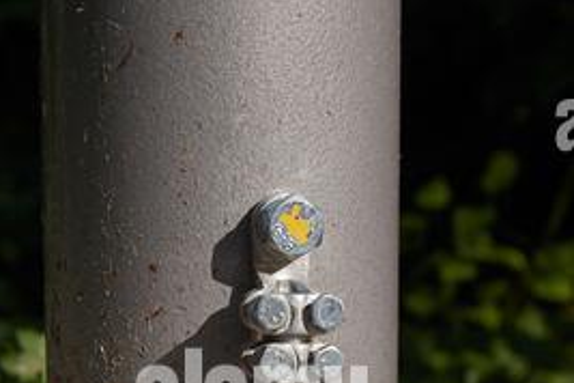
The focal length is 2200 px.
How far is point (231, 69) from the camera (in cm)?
67.4
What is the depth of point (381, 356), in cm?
72.0
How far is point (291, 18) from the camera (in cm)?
67.7
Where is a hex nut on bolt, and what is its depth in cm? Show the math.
Pixel: (289, 227)
Opposite edges: (254, 220), (323, 233)
Span in the image = sqrt((323 - 254)**2 + (233 - 220)**2) = 70 px
Real span ~ 2.1 cm
Depth = focal length * real span / span in the image = 2200 * 2.1 / 70 = 66.0 cm
